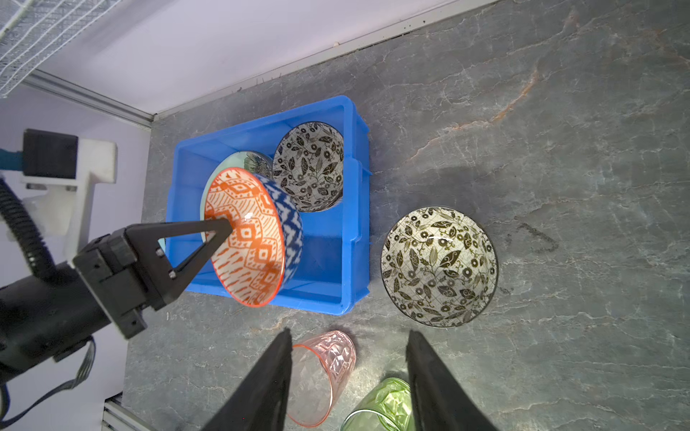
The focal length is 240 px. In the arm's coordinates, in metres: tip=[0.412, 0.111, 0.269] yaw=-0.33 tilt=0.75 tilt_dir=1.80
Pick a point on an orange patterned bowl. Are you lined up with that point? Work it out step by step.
Orange patterned bowl: at (255, 261)
Going straight down, the gripper lands at: (428, 278)
Gap right in the image: about -0.161 m
Gap up in the image: about 0.022 m
Image right, in the arm's axes = (cos(yaw), sin(yaw)) = (cos(-0.33), sin(-0.33)) = (0.946, -0.324)
Image up, in the arm's axes = (-sin(yaw), cos(yaw)) = (0.324, 0.946)
Move = gap right * image right + gap up * image up = -0.161 * (0.946, -0.324) + 0.022 * (0.324, 0.946) = (-0.145, 0.073) m
New position = tip + move = (0.412, 0.111) + (-0.145, 0.073) = (0.267, 0.184) m
Length of the move = sqrt((-0.145)^2 + 0.073^2) = 0.162 m
Lined up (within 0.02 m)? 0.162 >= 0.02, so no
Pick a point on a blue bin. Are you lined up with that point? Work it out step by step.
Blue bin: at (260, 135)
Going straight down, the gripper lands at: (428, 278)
Gap right in the image: about -0.241 m
Gap up in the image: about 0.201 m
Image right, in the arm's axes = (cos(yaw), sin(yaw)) = (cos(-0.33), sin(-0.33)) = (0.946, -0.324)
Image up, in the arm's axes = (-sin(yaw), cos(yaw)) = (0.324, 0.946)
Move = gap right * image right + gap up * image up = -0.241 * (0.946, -0.324) + 0.201 * (0.324, 0.946) = (-0.163, 0.268) m
New position = tip + move = (0.412, 0.111) + (-0.163, 0.268) = (0.249, 0.379) m
Length of the move = sqrt((-0.163)^2 + 0.268^2) = 0.314 m
Lined up (within 0.02 m)? 0.314 >= 0.02, so no
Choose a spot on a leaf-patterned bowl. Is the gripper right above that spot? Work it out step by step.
Leaf-patterned bowl: at (439, 265)
Going straight down, the gripper lands at: (428, 278)
Gap right in the image: about 0.013 m
Gap up in the image: about 0.015 m
Image right, in the arm's axes = (cos(yaw), sin(yaw)) = (cos(-0.33), sin(-0.33)) = (0.946, -0.324)
Image up, in the arm's axes = (-sin(yaw), cos(yaw)) = (0.324, 0.946)
Move = gap right * image right + gap up * image up = 0.013 * (0.946, -0.324) + 0.015 * (0.324, 0.946) = (0.017, 0.010) m
New position = tip + move = (0.412, 0.111) + (0.017, 0.010) = (0.429, 0.121) m
Length of the move = sqrt(0.017^2 + 0.010^2) = 0.01972 m
Lined up (within 0.02 m)? 0.01972 < 0.02, so yes
